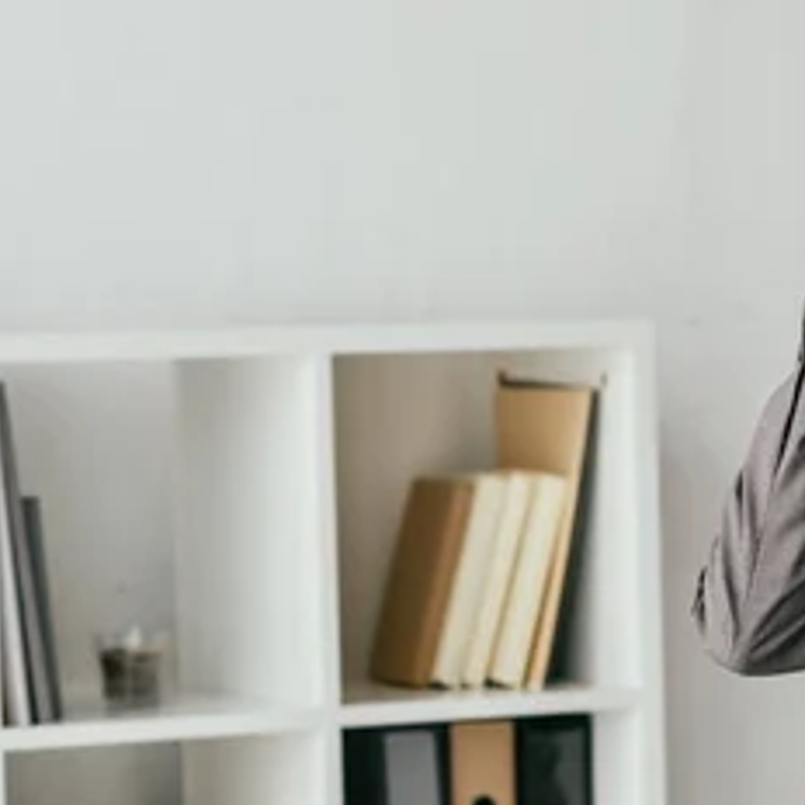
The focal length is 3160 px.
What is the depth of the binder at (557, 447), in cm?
331.4
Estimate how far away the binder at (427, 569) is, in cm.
332.4
